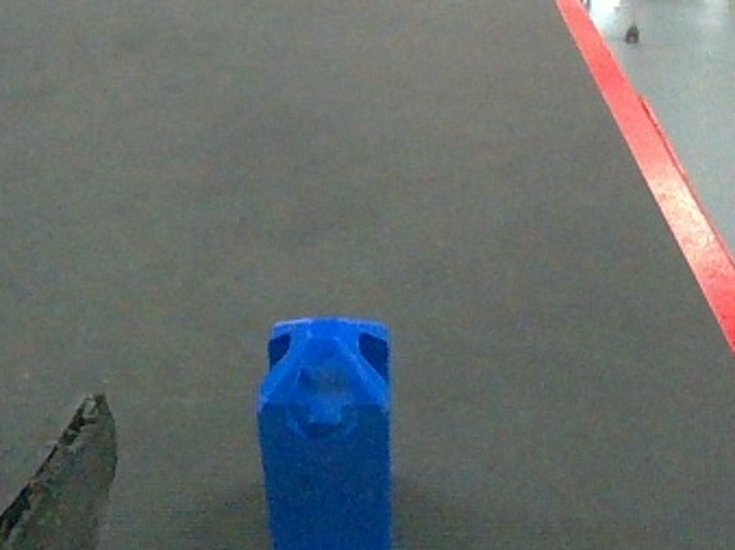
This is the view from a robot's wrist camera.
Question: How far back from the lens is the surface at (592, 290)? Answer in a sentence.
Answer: The estimated depth of the surface at (592, 290) from the camera is 500 mm.

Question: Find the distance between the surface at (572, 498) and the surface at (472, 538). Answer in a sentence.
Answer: The distance separating the surface at (572, 498) and the surface at (472, 538) is roughly 48 mm.

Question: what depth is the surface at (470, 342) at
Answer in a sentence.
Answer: The surface at (470, 342) has a depth from the camera of 460 mm.

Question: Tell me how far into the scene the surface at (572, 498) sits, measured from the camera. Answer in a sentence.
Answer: The distance between the lens and the surface at (572, 498) is 367 mm.

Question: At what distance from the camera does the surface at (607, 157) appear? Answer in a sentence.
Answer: In camera coordinates, the surface at (607, 157) has a depth of 652 mm.

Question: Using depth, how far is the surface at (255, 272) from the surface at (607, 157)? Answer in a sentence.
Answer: Taking depth into account, the surface at (255, 272) and the surface at (607, 157) are 297 mm apart.

